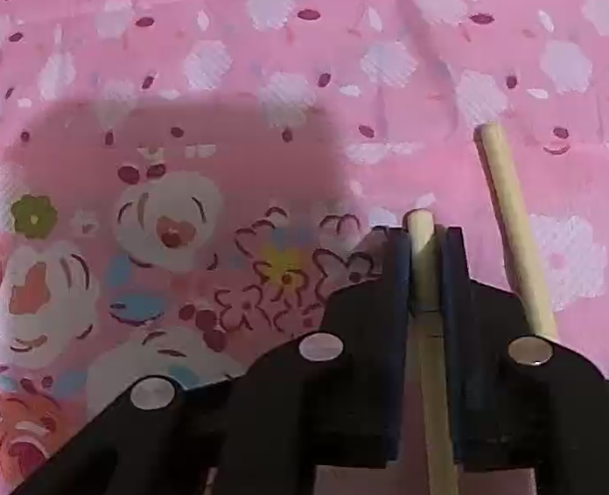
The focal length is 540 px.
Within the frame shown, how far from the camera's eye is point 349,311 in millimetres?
86

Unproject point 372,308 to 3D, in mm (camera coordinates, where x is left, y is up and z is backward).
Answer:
(-10, -10, -86)

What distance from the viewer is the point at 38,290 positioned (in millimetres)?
139

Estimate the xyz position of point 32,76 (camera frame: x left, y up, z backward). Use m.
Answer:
(0.092, 0.049, -0.157)

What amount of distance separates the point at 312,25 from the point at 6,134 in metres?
0.104

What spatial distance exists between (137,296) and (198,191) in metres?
0.032

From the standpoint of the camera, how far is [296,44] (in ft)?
0.481

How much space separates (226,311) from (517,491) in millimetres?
80

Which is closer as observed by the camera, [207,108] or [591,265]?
[591,265]

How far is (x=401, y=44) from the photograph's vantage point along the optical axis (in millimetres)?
142

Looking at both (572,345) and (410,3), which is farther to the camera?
(410,3)

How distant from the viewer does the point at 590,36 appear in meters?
0.134

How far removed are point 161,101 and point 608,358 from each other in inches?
5.38

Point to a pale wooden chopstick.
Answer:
(437, 395)

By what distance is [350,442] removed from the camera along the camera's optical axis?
6.7 centimetres

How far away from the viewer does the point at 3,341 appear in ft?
0.448

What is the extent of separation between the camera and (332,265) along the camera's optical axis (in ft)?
0.429
